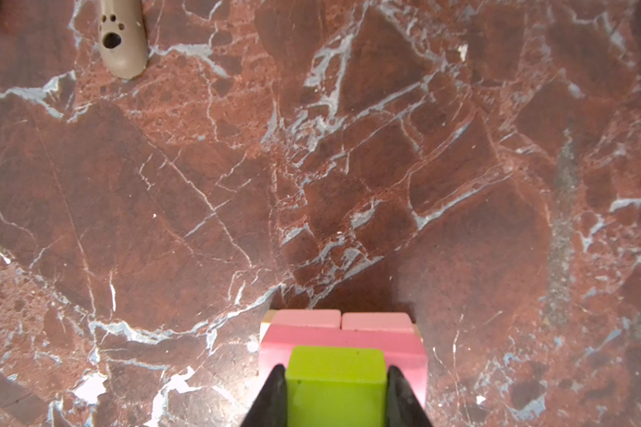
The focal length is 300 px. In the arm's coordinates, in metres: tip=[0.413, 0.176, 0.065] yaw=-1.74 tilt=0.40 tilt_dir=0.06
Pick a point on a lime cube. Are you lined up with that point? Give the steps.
Lime cube: at (334, 404)
Going straight down, the gripper lands at: (329, 378)
Offset right in the image ≈ 0.002 m
Offset up in the image ≈ 0.000 m
Image right, in the arm's axes = (cos(yaw), sin(yaw)) = (cos(-1.74), sin(-1.74)) = (-0.168, -0.986)
Image up, in the arm's axes = (-sin(yaw), cos(yaw)) = (0.986, -0.168)
Move = offset right × image right + offset up × image up = 0.002 × (-0.168, -0.986) + 0.000 × (0.986, -0.168) = (0.000, -0.002) m
Target = tip + move = (0.413, 0.176) + (0.000, -0.002) = (0.413, 0.174) m
Distance to move = √(0.000² + (-0.002)²) = 0.002 m
Lined up (within 0.02 m)? 0.002 < 0.02, so yes
